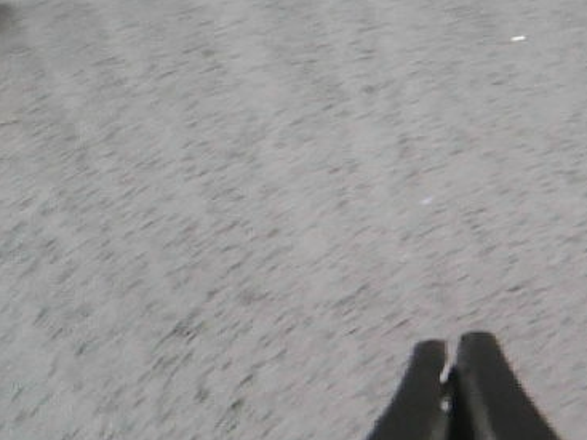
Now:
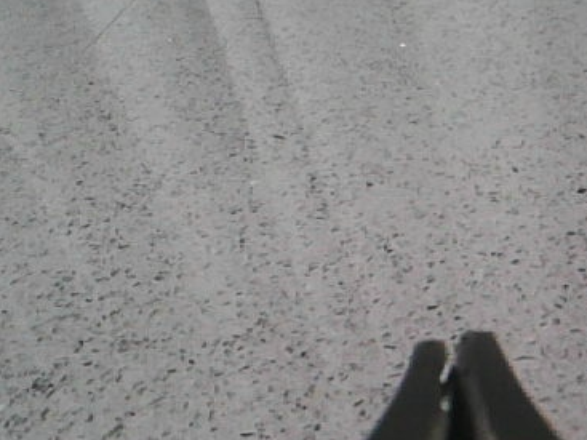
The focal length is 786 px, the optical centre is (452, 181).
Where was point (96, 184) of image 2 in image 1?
[208, 128]
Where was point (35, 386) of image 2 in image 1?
[176, 331]
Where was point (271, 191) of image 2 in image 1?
[366, 150]
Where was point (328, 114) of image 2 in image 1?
[416, 67]
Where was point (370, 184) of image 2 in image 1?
[456, 152]
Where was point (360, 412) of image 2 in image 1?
hidden
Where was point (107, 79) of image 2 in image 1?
[205, 6]
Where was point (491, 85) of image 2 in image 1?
[574, 45]
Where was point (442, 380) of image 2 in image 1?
on the gripper
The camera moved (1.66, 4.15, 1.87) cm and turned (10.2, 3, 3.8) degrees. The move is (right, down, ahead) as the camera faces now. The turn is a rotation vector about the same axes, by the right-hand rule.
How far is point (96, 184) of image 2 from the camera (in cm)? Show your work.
Match in image 1: (208, 128)
Lens distortion: small
With the camera's turn undone = (208, 128) rotated by (-10.2, -3, -3.8) degrees = (162, 287)
Parallax in y = 287 - 184 = 103 px
Pixels from centre = 287 - 181 = 106 px
Depth = (focal length * move down - pixels from centre * move ahead) / parallax = (786 * 4.15 - 106 * 1.87) / 103 = (3261.9 - 198.22) / 103 = 3063.68 / 103 = 29.7 cm
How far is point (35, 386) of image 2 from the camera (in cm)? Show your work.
Match in image 1: (176, 331)
Lens distortion: small
With the camera's turn undone = (176, 331) rotated by (-10.2, -3, -3.8) degrees = (128, 509)
Parallax in y = 509 - 386 = 123 px
Pixels from centre = 509 - 181 = 328 px
Depth = (focal length * move down - pixels from centre * move ahead) / parallax = (786 * 4.15 - 328 * 1.87) / 123 = (3261.9 - 613.36) / 123 = 2648.54 / 123 = 21.5 cm
